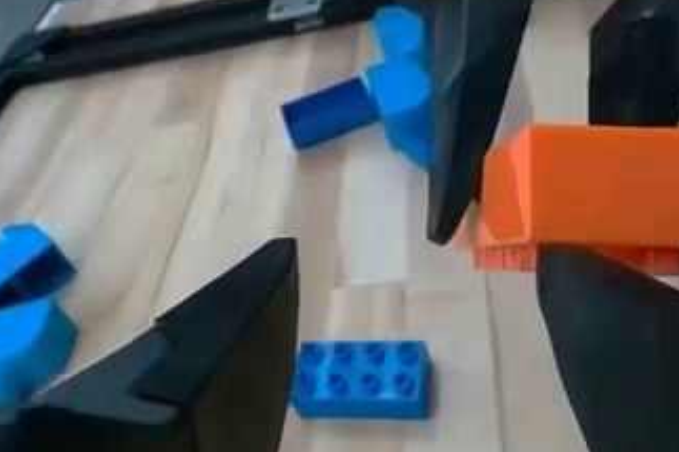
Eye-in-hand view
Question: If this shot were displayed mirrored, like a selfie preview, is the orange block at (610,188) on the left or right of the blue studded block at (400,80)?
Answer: left

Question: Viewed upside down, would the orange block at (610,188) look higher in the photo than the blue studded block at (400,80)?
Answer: yes

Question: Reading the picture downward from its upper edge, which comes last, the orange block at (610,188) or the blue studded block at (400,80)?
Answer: the orange block

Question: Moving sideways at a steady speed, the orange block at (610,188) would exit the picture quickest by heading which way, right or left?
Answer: right

